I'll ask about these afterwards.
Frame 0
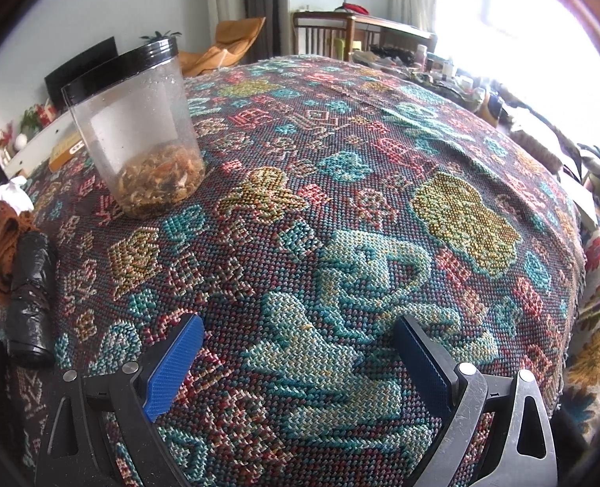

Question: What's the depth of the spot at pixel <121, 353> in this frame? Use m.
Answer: Maybe 0.097 meters.

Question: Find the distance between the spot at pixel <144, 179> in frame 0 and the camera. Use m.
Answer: Approximately 0.139 meters.

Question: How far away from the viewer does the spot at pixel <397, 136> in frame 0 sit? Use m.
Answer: Maybe 0.227 meters.

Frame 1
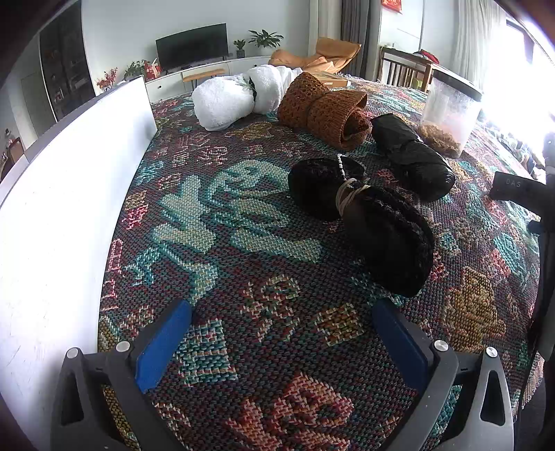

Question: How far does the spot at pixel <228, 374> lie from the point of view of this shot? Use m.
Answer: 0.089 meters.

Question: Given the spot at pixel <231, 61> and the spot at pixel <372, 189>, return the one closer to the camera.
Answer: The spot at pixel <372, 189> is the nearer one.

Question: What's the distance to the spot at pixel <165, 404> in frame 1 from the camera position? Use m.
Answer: Around 0.074 meters.

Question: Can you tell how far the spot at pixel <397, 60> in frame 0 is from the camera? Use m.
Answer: Close to 0.640 meters.

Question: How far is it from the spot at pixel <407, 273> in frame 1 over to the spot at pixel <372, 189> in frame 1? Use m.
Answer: Best guess: 0.054 meters.

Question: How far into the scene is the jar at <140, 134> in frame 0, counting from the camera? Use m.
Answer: 0.115 meters, roughly.

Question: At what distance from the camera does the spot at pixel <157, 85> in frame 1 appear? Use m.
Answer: 1.748 meters, roughly.

